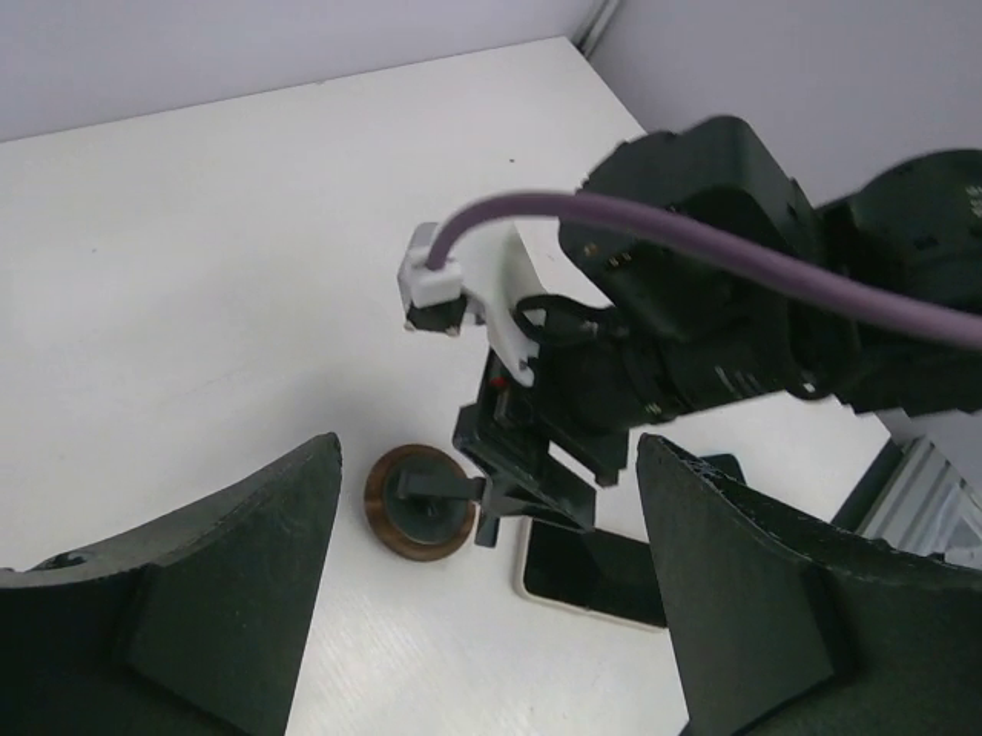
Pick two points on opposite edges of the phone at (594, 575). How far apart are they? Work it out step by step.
True size ≈ 7.1 cm
Endpoints: (585, 613), (605, 531)
Apparent size = √((605 - 585)² + (613 - 531)²) = 84 px
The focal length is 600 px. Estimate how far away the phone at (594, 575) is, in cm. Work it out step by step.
Depth = focal length × true size / apparent size = 600 × 7.1 / 84 = 50.7 cm
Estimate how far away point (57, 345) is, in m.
0.43
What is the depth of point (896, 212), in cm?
20.5
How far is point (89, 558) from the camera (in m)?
0.07
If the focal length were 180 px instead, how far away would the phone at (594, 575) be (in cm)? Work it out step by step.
Depth = focal length × true size / apparent size = 180 × 7.1 / 84 = 15.2 cm
